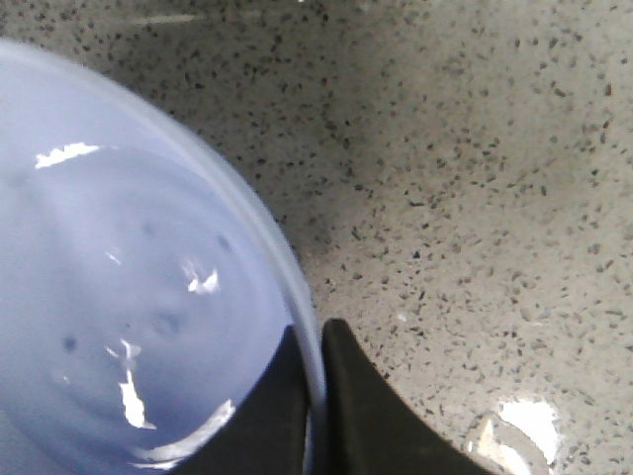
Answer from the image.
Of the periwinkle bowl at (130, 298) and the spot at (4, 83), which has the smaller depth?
the spot at (4, 83)
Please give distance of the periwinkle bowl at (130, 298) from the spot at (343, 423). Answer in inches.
3.9 inches
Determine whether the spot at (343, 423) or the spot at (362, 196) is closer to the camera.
the spot at (343, 423)
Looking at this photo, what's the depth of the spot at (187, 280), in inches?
5.8 inches
